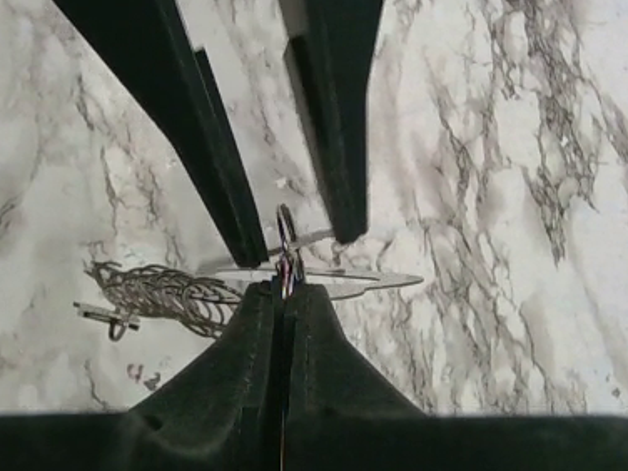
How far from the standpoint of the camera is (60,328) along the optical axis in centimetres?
33.6

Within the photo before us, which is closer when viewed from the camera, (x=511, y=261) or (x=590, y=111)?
(x=511, y=261)

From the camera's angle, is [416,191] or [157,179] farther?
[416,191]

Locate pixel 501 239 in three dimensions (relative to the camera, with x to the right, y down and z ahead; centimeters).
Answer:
(12.8, 0.3, 44.4)

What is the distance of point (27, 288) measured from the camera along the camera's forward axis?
0.332 metres

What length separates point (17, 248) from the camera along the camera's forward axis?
13.03 inches

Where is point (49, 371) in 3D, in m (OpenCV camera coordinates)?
(-0.133, 0.068, 0.332)

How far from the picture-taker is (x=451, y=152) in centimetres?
43.5

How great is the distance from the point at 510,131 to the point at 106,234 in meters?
0.280

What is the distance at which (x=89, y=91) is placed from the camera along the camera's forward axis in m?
0.351

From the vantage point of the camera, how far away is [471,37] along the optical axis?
0.450m

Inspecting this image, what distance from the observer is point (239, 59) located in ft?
1.260

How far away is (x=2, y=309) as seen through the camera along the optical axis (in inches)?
12.84

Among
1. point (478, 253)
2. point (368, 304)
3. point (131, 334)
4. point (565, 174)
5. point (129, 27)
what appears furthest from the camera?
point (565, 174)

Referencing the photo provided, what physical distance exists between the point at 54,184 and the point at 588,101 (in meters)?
0.379

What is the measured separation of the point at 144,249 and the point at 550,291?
0.277 metres

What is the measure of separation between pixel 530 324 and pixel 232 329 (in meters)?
0.376

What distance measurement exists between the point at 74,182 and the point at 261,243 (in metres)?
0.236

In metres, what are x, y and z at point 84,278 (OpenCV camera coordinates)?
(-0.119, 0.022, 0.342)

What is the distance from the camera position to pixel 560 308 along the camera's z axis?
0.458 metres

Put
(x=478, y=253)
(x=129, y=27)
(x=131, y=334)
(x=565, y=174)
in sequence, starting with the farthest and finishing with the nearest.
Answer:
(x=565, y=174) → (x=478, y=253) → (x=131, y=334) → (x=129, y=27)

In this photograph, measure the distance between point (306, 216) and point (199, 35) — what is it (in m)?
0.122

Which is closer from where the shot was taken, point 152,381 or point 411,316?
point 152,381
